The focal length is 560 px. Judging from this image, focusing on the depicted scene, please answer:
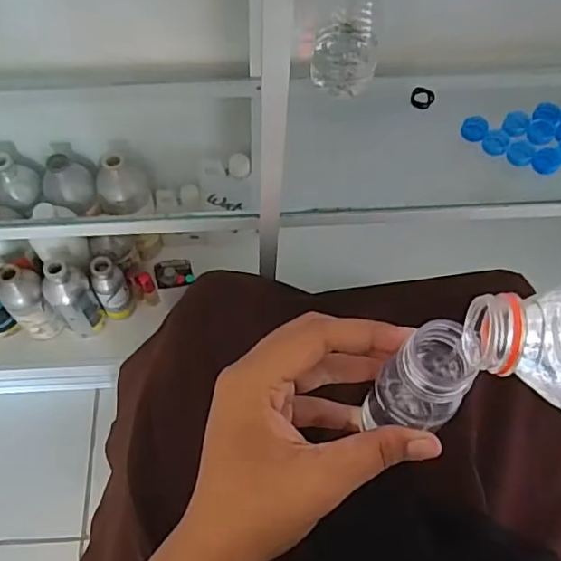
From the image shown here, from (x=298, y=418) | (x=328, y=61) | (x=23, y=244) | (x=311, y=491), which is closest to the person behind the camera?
(x=311, y=491)

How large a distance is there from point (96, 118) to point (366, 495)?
30.47 inches

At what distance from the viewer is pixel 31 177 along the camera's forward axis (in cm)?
91.2

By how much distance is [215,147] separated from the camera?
90.0 centimetres

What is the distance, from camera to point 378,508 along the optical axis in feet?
1.227

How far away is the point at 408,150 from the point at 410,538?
69.9 cm

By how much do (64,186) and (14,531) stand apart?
2.012 feet

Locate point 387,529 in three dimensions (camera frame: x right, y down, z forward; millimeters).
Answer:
(71, 164, 370)

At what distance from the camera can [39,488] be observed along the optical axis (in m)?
1.012

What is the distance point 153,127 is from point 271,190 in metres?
0.404

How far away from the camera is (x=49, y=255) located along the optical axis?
88.9 cm

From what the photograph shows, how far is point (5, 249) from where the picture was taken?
0.884 metres

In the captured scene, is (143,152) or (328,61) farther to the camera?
(143,152)

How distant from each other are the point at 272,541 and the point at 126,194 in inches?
29.52

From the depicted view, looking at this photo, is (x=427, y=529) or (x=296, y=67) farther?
(x=296, y=67)

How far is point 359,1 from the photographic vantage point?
64.9cm

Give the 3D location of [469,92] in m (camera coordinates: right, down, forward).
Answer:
(0.293, -0.292, 0.892)

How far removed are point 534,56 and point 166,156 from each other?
1.936 feet

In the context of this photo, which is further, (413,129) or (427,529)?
(413,129)

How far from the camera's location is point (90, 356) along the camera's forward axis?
1.022 m

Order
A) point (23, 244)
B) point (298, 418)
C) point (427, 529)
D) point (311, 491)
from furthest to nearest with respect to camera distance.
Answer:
1. point (23, 244)
2. point (427, 529)
3. point (298, 418)
4. point (311, 491)

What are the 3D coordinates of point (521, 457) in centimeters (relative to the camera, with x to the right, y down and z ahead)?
(19.3, 14.2, 45.4)

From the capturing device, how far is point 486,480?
42.5cm
